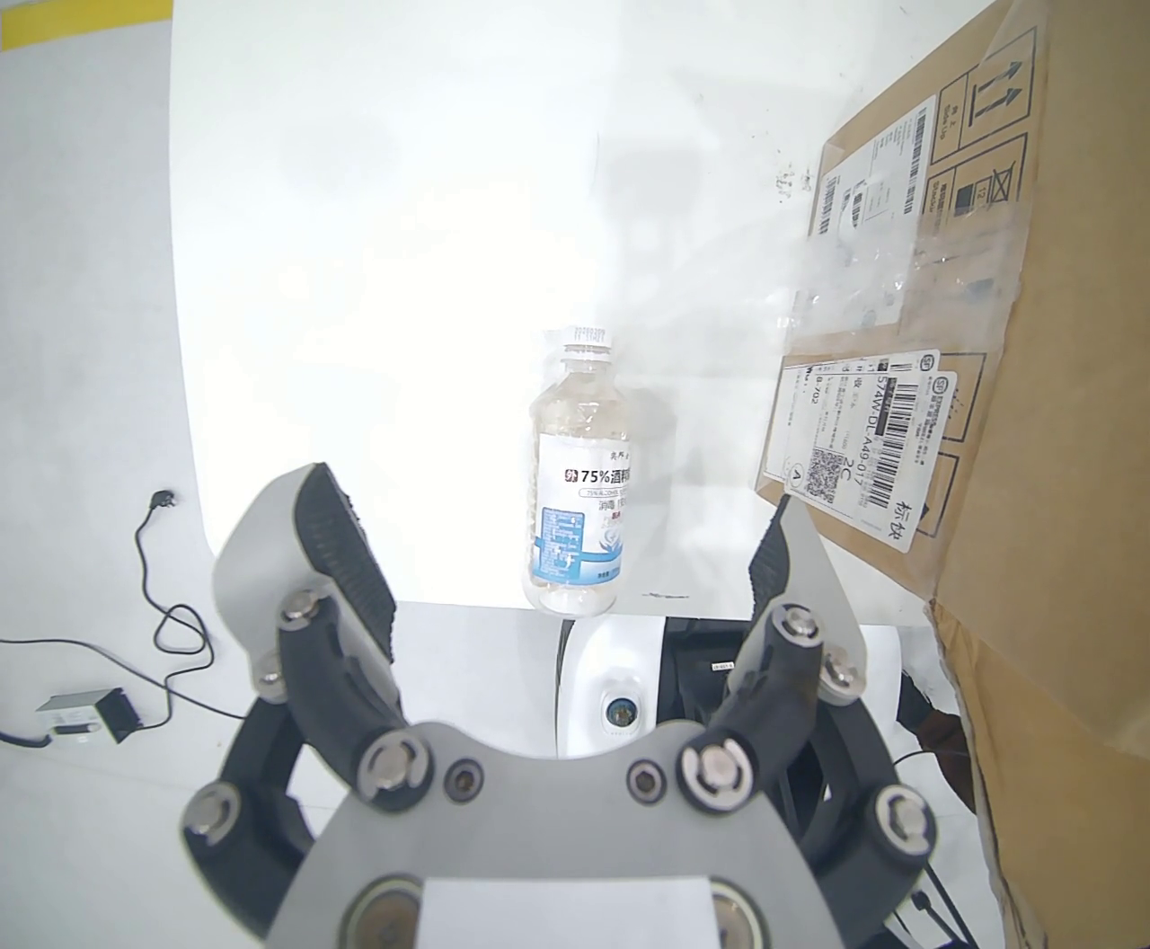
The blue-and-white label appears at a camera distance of 25 cm.
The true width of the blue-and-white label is 5 cm.
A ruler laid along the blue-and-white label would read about 9 cm.
